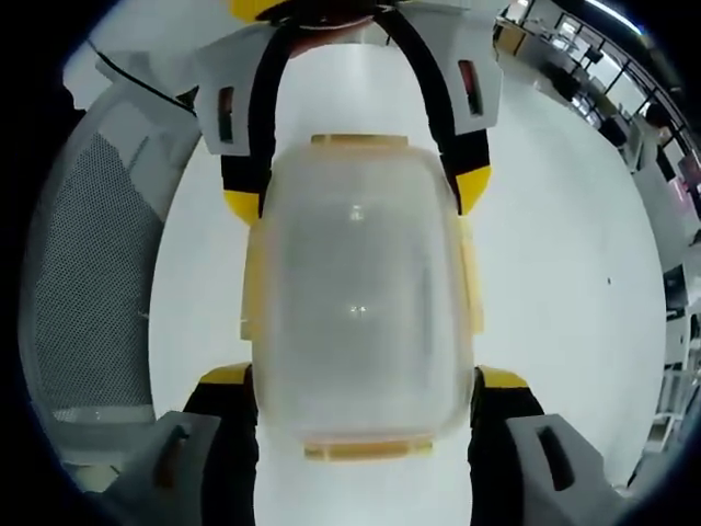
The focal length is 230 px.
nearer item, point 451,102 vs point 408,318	point 451,102
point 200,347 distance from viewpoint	15.7 centimetres
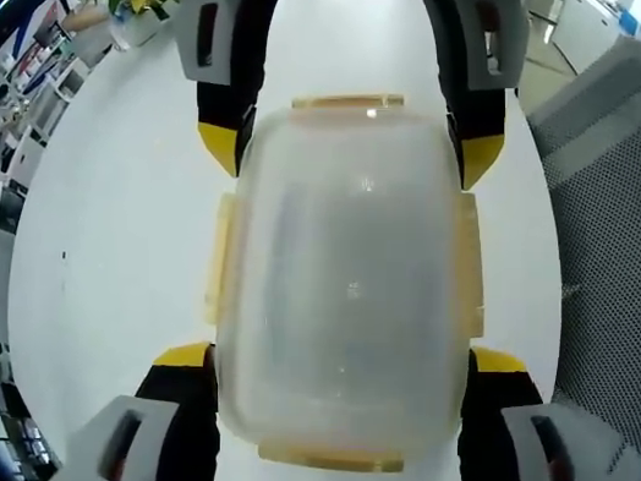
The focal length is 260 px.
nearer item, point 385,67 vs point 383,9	point 385,67
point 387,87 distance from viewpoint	21.3 centimetres
